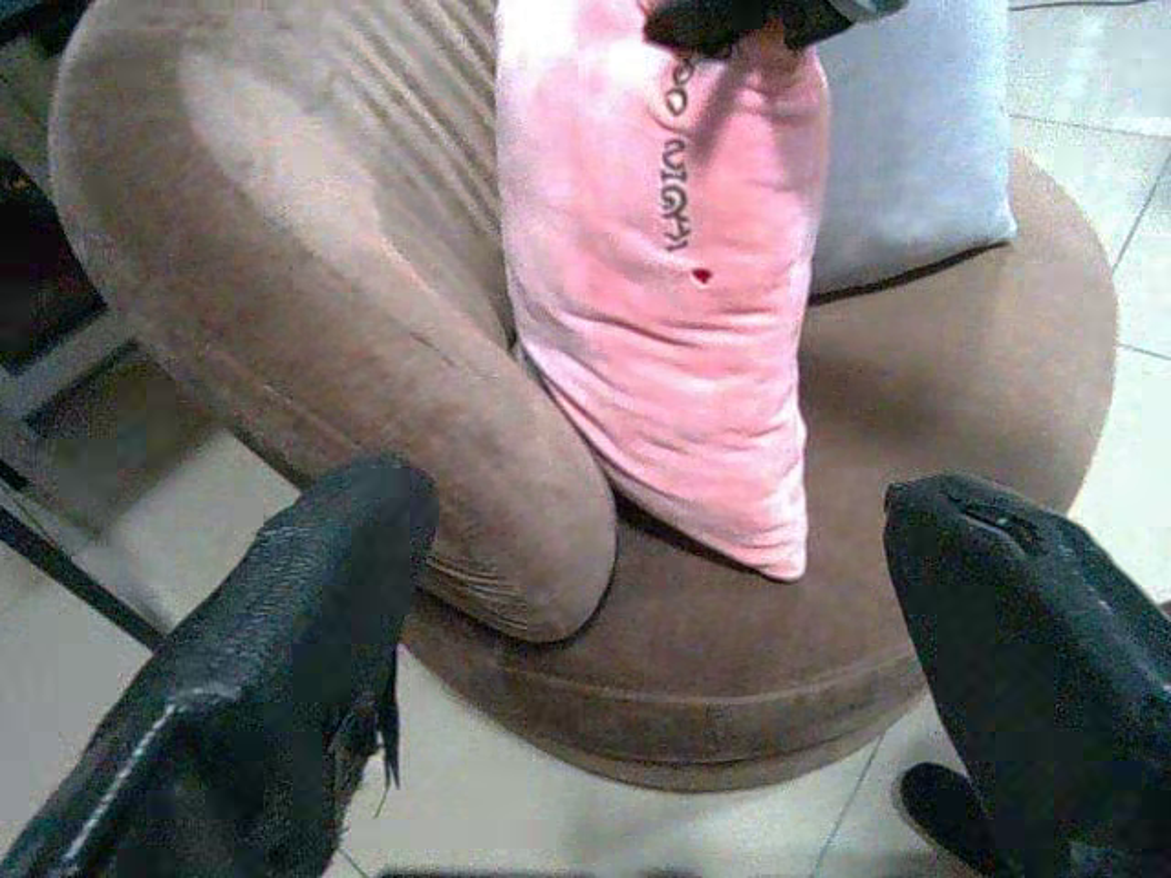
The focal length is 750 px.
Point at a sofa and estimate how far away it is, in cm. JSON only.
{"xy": [277, 295], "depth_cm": 37.5}
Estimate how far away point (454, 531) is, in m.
0.389
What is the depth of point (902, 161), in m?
0.542
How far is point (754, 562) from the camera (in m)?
0.502
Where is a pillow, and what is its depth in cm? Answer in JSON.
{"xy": [668, 295], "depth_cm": 40.5}
